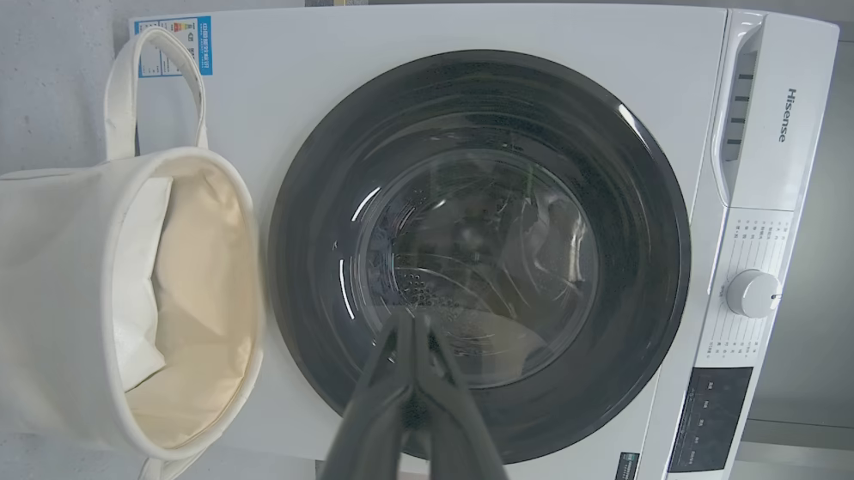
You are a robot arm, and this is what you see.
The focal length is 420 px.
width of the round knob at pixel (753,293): 5.3cm
